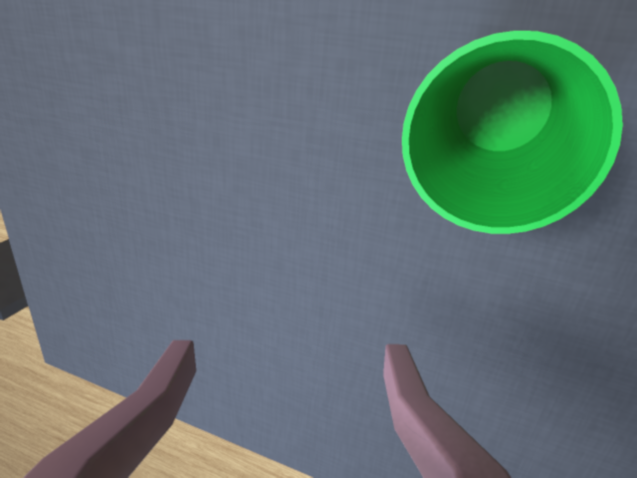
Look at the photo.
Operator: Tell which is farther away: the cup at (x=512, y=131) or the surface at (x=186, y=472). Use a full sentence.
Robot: Of the cup at (x=512, y=131) and the surface at (x=186, y=472), the one with the larger depth is the surface at (x=186, y=472).
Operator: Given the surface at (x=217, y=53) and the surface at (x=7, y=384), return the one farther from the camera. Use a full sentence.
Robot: Seen from the camera, of the surface at (x=217, y=53) and the surface at (x=7, y=384) the further one is the surface at (x=7, y=384).
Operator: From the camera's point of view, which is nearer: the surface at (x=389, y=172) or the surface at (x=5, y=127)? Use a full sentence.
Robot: Comparing the surface at (x=389, y=172) with the surface at (x=5, y=127), the nearer to the camera is the surface at (x=389, y=172).
